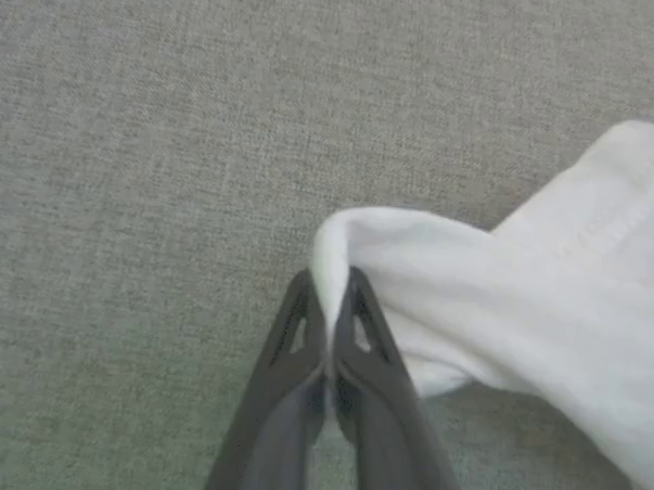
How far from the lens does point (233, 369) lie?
0.394ft

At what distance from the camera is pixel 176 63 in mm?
142

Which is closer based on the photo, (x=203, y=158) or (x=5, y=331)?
(x=5, y=331)

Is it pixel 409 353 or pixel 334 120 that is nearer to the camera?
pixel 409 353

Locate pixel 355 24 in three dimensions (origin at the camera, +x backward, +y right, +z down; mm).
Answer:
(-159, 8, -66)

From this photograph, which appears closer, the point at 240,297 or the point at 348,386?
the point at 348,386

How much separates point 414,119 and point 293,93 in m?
0.035

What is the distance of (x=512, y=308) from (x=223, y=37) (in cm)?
10.6

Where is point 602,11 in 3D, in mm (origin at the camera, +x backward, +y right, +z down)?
(-184, 96, -81)

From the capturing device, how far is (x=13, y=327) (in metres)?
0.112

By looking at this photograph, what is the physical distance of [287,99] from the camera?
5.72 inches

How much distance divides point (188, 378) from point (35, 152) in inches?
2.63

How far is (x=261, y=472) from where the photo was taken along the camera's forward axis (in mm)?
63

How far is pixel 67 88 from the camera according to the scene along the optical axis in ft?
0.438

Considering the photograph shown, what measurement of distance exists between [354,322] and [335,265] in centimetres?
1.0

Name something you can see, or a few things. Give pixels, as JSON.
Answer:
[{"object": "white sleeve", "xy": [594, 309]}]

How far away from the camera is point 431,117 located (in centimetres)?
15.3

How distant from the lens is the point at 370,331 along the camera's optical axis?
8.7 cm
